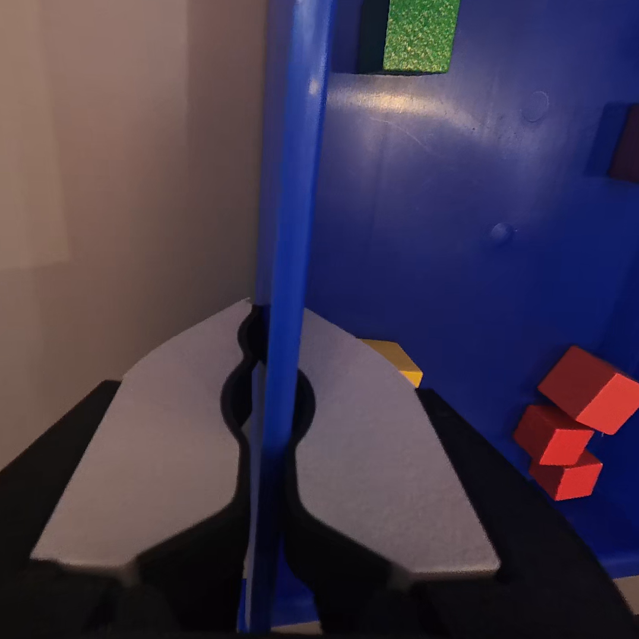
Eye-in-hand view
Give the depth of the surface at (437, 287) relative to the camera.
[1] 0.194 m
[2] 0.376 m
1
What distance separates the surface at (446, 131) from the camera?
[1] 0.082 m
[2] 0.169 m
2
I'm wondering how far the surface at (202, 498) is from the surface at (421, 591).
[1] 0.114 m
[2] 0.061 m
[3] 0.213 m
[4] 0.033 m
4
